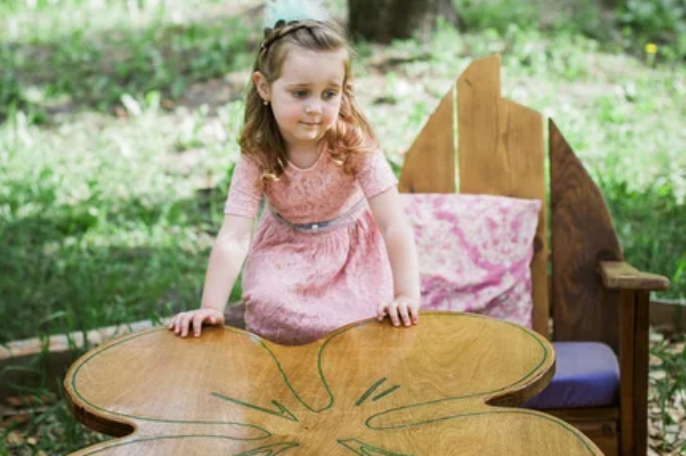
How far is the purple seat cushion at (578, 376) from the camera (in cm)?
348.8
